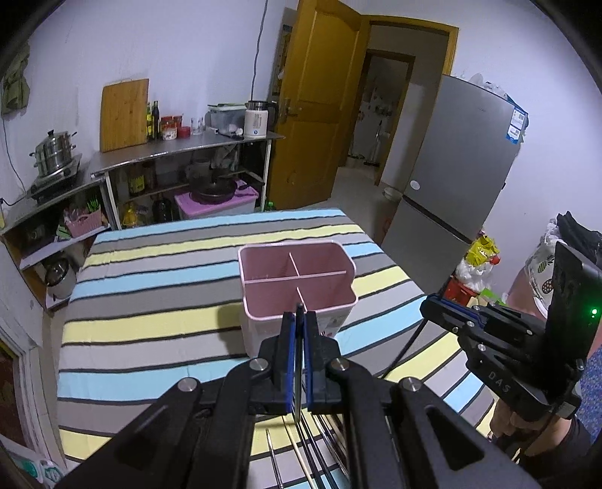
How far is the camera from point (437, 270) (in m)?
1.151

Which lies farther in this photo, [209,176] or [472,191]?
[209,176]

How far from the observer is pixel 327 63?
1245mm

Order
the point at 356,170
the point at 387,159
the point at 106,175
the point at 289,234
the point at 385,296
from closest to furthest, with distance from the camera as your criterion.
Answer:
the point at 385,296
the point at 289,234
the point at 106,175
the point at 387,159
the point at 356,170

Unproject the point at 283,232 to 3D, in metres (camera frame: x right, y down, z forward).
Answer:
(-0.036, -0.066, 0.576)

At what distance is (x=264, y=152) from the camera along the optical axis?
1419 mm

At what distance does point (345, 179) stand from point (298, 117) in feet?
5.144

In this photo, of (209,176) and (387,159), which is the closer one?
(209,176)

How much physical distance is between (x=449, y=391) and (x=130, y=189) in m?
1.687

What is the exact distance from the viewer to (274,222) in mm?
611

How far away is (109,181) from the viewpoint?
79.7 centimetres

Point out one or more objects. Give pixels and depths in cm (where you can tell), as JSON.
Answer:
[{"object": "pink basket", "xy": [297, 296]}, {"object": "striped desk", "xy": [150, 327], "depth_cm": 31.0}]

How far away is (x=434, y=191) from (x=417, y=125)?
1880 millimetres

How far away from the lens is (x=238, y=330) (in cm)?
34.8

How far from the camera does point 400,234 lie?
4.173ft

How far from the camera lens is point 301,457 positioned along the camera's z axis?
21.3 centimetres

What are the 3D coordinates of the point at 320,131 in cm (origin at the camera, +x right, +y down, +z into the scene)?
(18.6, -103.6, 167.9)

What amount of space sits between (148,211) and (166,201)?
145 millimetres
